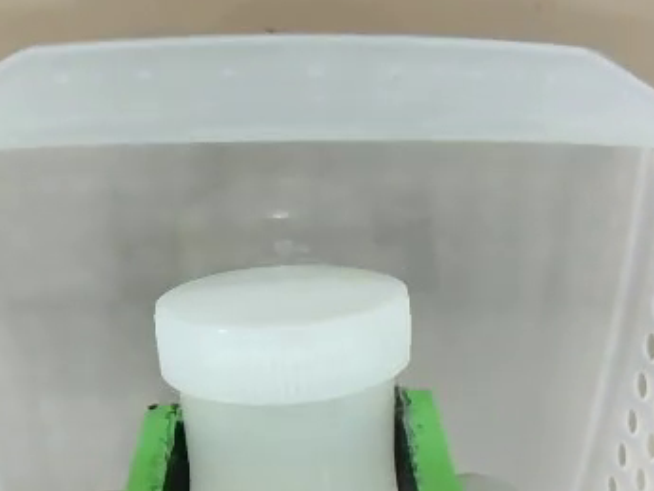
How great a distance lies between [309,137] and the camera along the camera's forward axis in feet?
0.278

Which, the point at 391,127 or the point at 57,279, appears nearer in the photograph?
the point at 391,127

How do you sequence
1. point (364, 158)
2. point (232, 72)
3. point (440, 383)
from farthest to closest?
point (440, 383) > point (364, 158) > point (232, 72)

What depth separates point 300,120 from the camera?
3.29 inches

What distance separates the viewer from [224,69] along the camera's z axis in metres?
0.080

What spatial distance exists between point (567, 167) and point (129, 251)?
11.1cm

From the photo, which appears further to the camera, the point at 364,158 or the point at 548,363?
the point at 548,363

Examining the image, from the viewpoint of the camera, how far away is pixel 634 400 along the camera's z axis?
18.2 centimetres

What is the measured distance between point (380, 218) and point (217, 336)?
5.9cm

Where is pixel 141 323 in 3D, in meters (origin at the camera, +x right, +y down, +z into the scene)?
(-0.048, 0.020, 0.171)

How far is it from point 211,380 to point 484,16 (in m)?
0.103

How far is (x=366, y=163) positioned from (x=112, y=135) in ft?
0.289

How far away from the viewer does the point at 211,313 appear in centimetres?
13.0

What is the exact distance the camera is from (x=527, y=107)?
0.085 meters

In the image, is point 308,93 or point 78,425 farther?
point 78,425

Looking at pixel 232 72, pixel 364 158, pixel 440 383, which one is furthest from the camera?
pixel 440 383

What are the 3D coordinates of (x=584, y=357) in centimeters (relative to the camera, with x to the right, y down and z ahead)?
(7.5, 3.1, 18.7)

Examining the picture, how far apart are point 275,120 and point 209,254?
87 mm

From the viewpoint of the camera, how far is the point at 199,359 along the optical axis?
125 mm

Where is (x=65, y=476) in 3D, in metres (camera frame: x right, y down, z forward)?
(-0.077, 0.068, 0.185)

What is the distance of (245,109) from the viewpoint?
8.2 cm

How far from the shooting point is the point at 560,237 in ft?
0.568

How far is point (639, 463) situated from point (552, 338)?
0.149 feet
